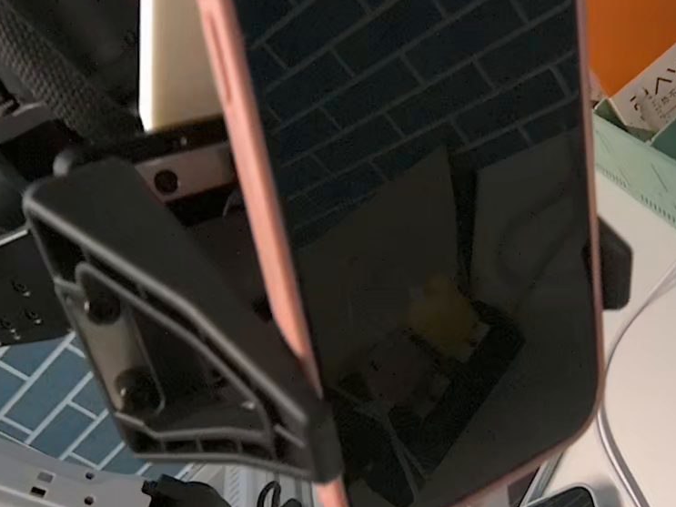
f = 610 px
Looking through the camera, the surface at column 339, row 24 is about 9.0 centimetres away.
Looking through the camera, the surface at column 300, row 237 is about 9.4 centimetres away.
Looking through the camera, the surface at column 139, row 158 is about 14.7 centimetres away.
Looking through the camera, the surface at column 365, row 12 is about 9.1 centimetres away.
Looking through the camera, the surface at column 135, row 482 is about 44.3 centimetres away.
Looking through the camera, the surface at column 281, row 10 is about 8.8 centimetres away.
